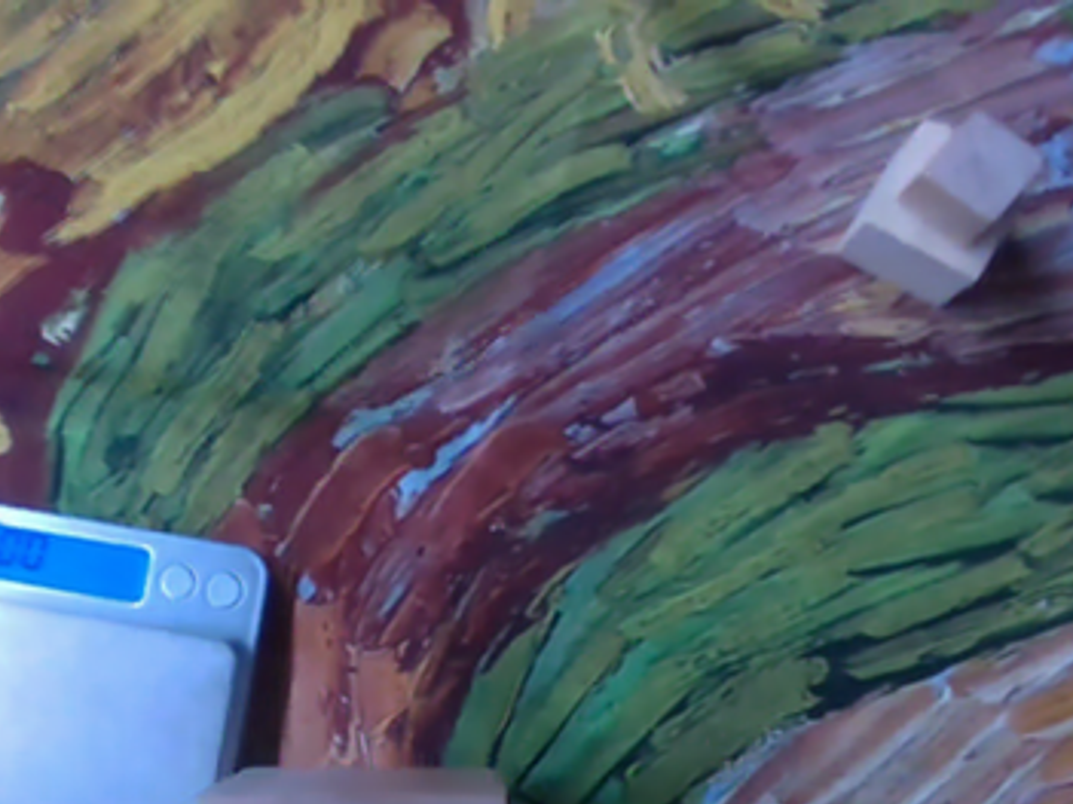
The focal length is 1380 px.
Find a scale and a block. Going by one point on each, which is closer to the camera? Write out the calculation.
Scale: pixel (41, 704), depth ≈ 34.7 cm
Block: pixel (970, 181), depth ≈ 30.5 cm
Comparison: 30.5 < 34.7
Answer: block
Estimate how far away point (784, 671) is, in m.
0.35
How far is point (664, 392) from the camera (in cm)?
35.4
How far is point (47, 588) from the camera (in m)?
0.35
